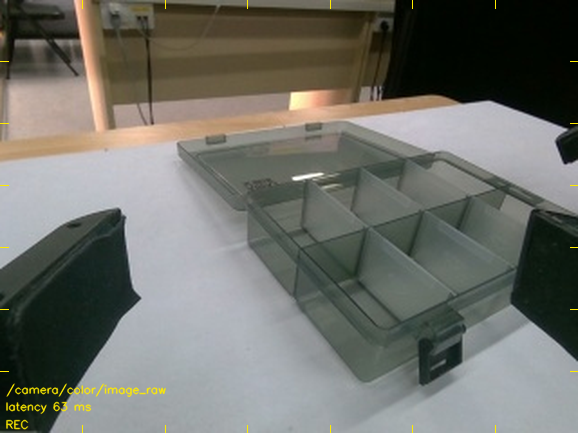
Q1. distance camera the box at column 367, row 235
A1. roughly 235 millimeters

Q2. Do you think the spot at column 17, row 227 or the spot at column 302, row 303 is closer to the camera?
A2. the spot at column 302, row 303

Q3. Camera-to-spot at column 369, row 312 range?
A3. roughly 230 millimeters

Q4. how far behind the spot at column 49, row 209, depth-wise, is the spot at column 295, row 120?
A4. roughly 267 millimeters

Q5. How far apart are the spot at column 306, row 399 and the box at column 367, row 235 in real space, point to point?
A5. roughly 98 millimeters

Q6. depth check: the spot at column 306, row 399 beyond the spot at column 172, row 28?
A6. nope

